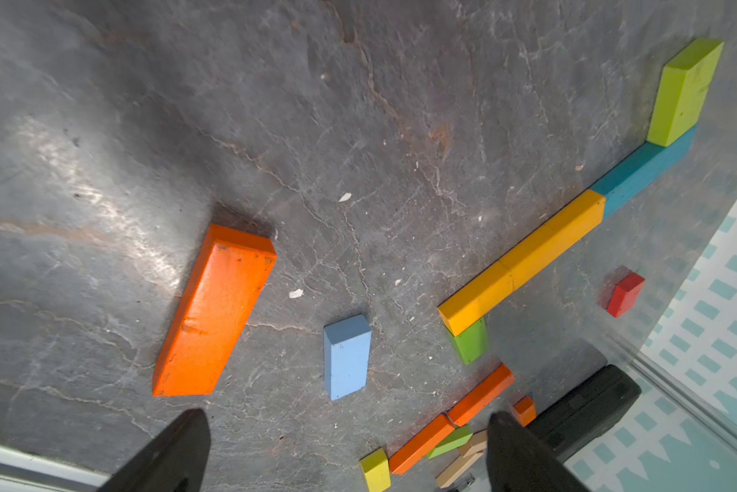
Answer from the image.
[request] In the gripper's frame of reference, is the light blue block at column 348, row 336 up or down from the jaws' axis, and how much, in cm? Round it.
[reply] down: 5
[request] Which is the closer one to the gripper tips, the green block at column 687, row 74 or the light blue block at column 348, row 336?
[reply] light blue block
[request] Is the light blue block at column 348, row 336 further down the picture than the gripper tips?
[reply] no
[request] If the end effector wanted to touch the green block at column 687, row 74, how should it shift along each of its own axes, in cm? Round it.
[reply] right: 22 / up: 9 / forward: 17
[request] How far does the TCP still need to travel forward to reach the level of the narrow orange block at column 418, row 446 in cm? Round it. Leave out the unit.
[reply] 18
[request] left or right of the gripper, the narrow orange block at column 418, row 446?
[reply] right
